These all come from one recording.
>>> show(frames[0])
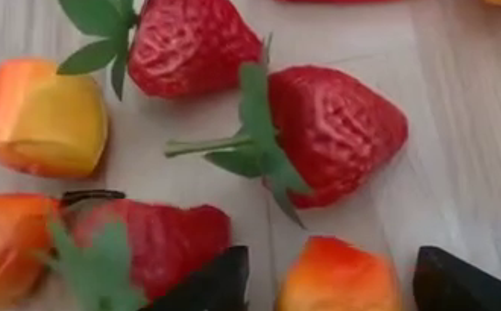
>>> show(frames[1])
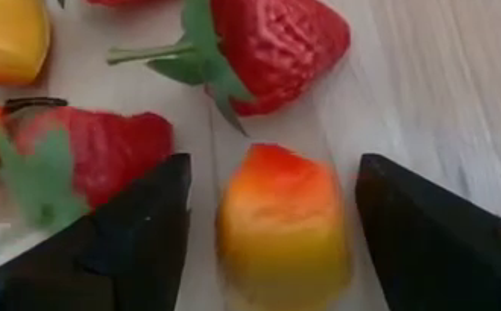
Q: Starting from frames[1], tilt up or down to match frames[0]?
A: Up.
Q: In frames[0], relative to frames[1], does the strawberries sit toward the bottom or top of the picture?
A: Bottom.
